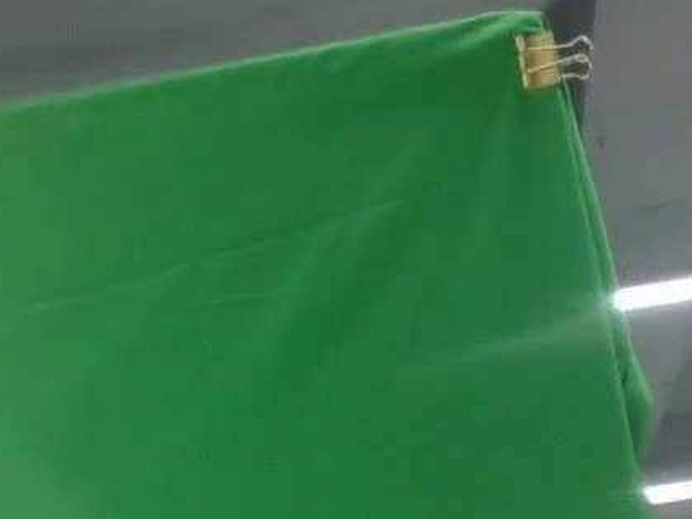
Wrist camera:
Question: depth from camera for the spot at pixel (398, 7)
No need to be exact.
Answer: The depth is 3270 millimeters.

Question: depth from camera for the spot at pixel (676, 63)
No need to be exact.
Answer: The depth is 3710 millimeters.

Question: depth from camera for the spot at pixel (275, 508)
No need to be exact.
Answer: The depth is 753 millimeters.

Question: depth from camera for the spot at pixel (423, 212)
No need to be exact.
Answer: The depth is 803 millimeters.

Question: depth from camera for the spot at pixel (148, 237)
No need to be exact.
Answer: The depth is 807 millimeters.

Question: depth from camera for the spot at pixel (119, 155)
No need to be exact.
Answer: The depth is 822 millimeters.

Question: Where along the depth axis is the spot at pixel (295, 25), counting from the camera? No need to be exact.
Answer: Close to 3286 millimeters.

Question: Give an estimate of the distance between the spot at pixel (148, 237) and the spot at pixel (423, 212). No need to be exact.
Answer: Around 148 millimeters.

